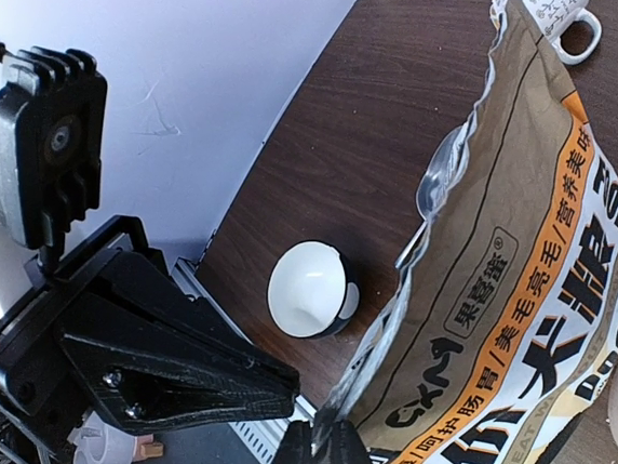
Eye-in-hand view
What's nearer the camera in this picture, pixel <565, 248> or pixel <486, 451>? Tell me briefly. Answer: Should be pixel <565, 248>.
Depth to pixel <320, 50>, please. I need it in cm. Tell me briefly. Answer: Depth: 66.5 cm.
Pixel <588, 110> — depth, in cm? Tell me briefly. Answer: Approximately 32.2 cm.
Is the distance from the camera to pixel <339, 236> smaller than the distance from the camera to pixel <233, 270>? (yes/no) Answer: yes
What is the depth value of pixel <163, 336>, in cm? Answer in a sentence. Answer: The camera is 10.7 cm from pixel <163, 336>.
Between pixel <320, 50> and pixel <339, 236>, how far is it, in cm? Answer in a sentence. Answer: I get 40.6 cm.
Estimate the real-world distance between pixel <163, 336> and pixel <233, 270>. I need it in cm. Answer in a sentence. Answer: That's roughly 49.2 cm.
